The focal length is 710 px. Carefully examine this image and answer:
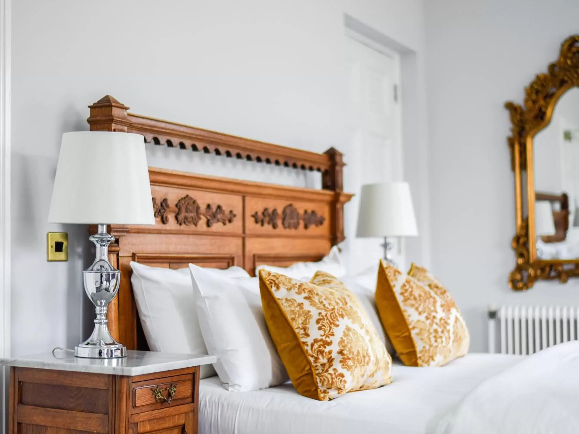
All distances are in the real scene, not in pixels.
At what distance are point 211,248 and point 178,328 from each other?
52cm

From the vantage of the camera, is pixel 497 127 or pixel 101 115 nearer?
pixel 101 115

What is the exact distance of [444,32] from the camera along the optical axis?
191 inches

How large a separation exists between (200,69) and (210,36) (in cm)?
17

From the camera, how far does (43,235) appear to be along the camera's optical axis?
2171mm

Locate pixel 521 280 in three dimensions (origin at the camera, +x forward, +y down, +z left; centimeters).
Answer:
(447, 40, -145)

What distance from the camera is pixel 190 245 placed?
263 cm

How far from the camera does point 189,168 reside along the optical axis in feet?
9.06

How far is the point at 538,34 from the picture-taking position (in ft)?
14.7

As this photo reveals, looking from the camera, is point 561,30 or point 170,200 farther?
point 561,30

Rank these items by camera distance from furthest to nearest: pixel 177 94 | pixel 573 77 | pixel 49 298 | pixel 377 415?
pixel 573 77, pixel 177 94, pixel 49 298, pixel 377 415

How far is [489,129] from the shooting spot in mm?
4630

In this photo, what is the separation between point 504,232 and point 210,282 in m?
2.83

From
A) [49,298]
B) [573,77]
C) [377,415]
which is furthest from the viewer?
[573,77]

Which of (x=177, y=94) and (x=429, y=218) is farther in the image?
(x=429, y=218)

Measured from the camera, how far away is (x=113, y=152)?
199 centimetres

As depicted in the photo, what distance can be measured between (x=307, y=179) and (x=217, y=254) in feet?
3.02

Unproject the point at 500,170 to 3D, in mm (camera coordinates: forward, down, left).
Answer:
(4576, -299, -1350)

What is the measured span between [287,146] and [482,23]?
2.10m

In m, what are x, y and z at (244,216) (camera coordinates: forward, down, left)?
(2.92, 0.00, 0.19)

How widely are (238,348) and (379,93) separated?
2752 mm

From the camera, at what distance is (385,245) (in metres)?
3.64

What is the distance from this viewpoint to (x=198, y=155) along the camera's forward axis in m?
2.81
